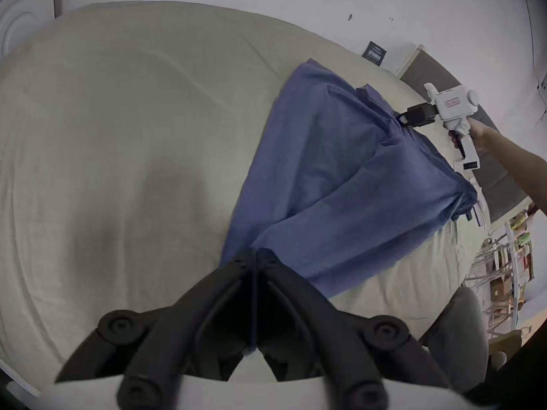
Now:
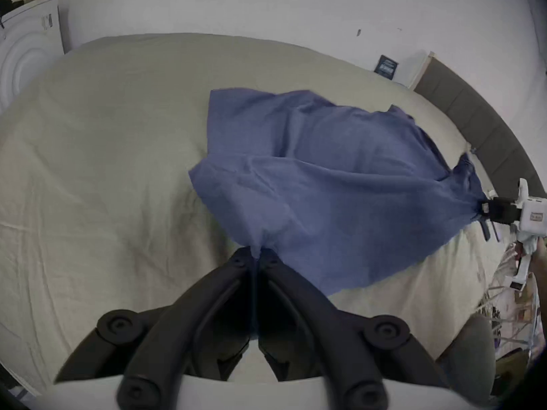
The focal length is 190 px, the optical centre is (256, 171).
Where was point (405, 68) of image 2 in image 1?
[393, 56]
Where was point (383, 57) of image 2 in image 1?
[371, 43]
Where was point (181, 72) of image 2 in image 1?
[175, 27]
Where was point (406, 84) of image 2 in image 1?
[393, 72]
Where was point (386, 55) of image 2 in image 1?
[375, 42]
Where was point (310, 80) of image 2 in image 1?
[299, 48]
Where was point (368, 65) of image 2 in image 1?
[357, 49]
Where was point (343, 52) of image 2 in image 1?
[332, 34]
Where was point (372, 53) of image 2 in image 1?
[362, 38]
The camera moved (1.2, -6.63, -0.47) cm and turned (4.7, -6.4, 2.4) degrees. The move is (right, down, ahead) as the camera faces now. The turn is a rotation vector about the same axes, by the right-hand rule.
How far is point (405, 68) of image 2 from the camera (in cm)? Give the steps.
In image 1: (393, 56)
Lens distortion: too large to triangulate
Estimated depth: about 91.8 cm
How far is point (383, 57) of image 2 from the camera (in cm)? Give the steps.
In image 1: (371, 43)
Lens distortion: too large to triangulate
Estimated depth: about 87.7 cm
